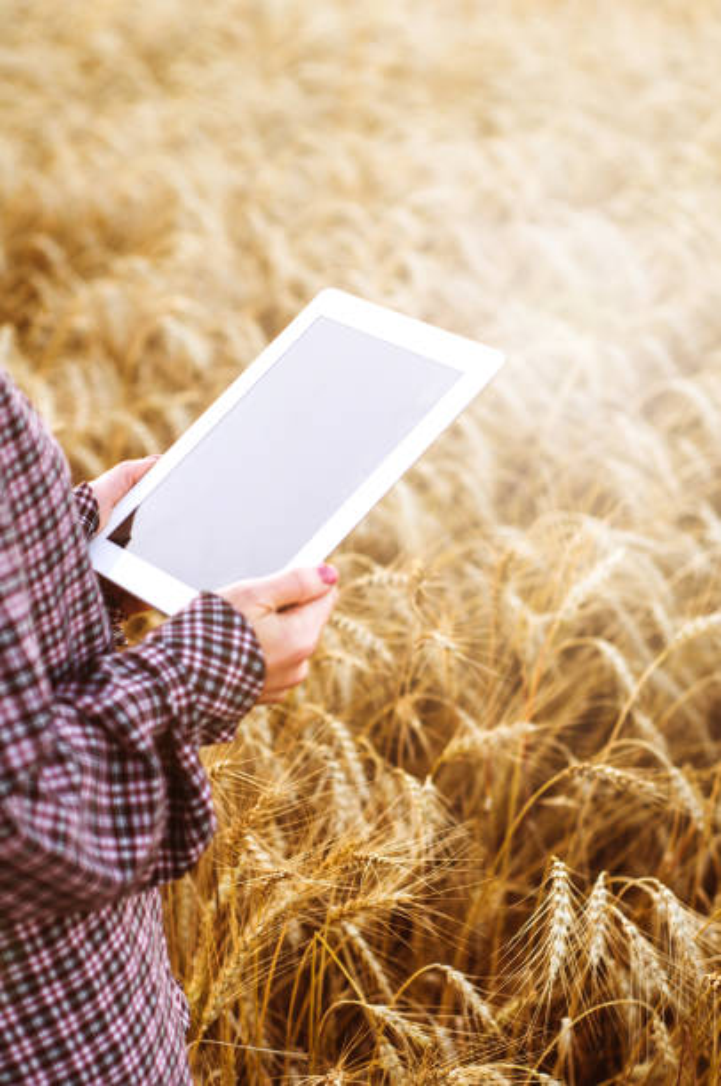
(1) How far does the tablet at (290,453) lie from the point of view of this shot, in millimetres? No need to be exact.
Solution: 841 mm
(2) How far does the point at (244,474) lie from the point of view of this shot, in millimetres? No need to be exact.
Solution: 841 mm
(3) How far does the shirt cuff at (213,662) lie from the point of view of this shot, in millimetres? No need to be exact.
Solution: 704 mm
